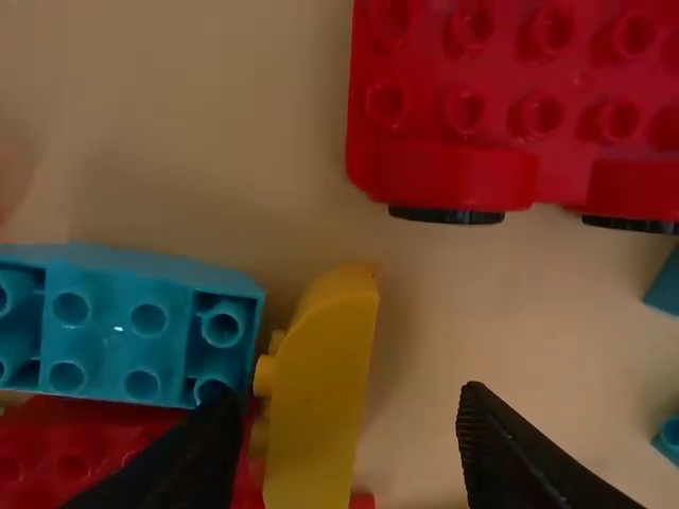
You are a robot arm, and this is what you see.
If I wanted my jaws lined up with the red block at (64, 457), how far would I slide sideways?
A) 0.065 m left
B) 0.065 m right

A)

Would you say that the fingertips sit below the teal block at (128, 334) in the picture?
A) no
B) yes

B)

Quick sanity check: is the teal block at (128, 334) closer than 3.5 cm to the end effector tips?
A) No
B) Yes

A)

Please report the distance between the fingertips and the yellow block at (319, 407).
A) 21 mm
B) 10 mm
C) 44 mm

B)

